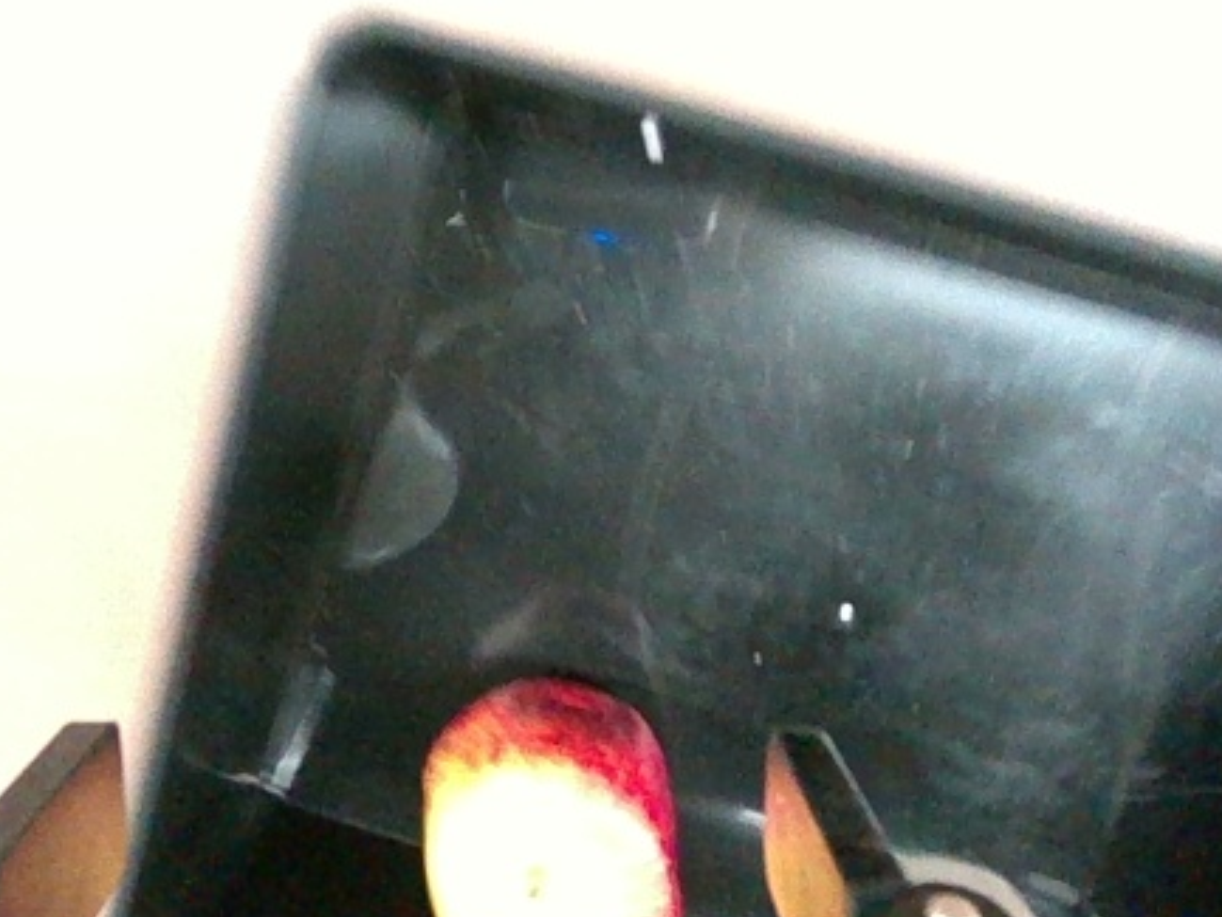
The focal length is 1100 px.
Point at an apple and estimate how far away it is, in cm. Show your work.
Pixel: (551, 833)
Edge pixels: (421, 851), (676, 825)
Apparent size = √((676 − 421)² + (851 − 825)²) = 256 px
True size ≈ 6.6 cm
Distance from the camera = focal length × true size ÷ apparent size = 1100 × 6.6 ÷ 256 = 28.4 cm
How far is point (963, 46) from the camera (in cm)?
28.7
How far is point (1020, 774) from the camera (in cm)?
31.4
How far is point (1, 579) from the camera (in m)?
0.343
